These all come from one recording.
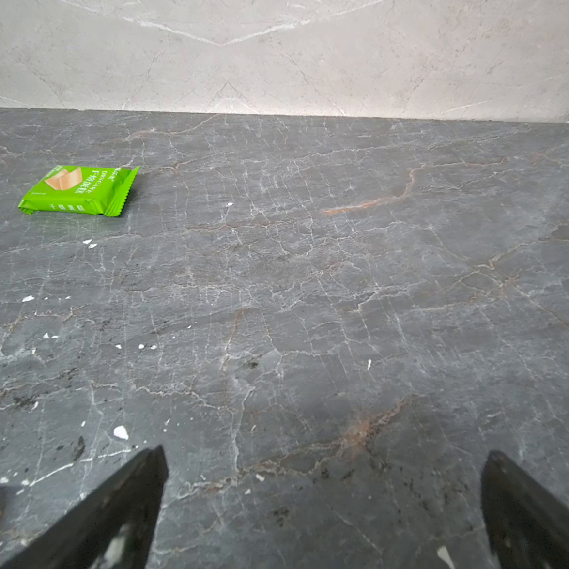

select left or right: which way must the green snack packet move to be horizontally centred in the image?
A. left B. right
B
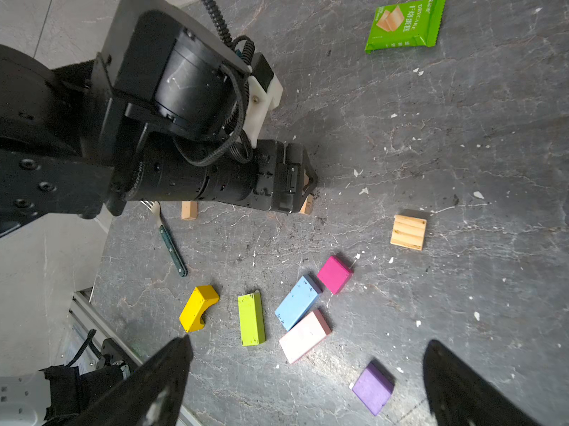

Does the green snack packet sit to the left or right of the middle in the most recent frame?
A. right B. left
A
